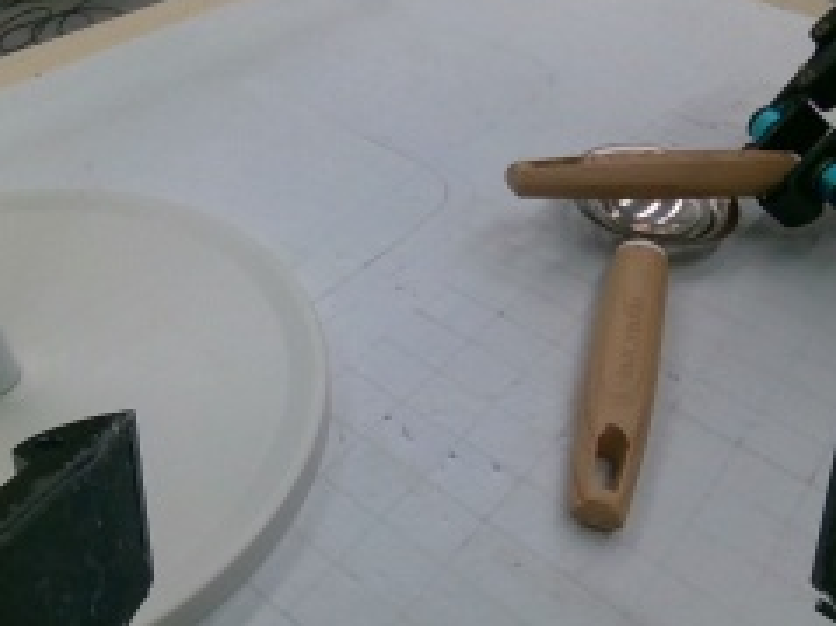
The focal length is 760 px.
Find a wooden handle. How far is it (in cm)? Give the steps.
Location: (620, 389)
Edge pixels: (584, 379), (656, 391)
Size in the image = sqrt((656 - 584)**2 + (391 - 379)**2) = 73 px
Real size ~ 2.3 cm
Distance = focal length * real size / size in the image = 760 * 2.3 / 73 = 23.9 cm
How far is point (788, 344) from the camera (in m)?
0.281
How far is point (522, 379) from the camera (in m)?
0.260
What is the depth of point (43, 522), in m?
0.073
